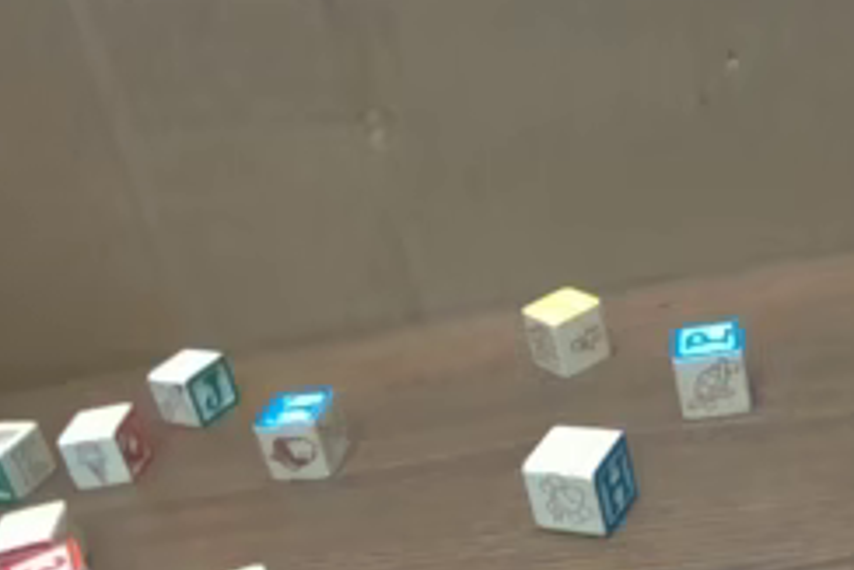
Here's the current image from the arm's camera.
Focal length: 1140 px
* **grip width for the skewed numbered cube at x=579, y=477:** 4.2 centimetres
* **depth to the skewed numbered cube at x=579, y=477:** 42.2 centimetres
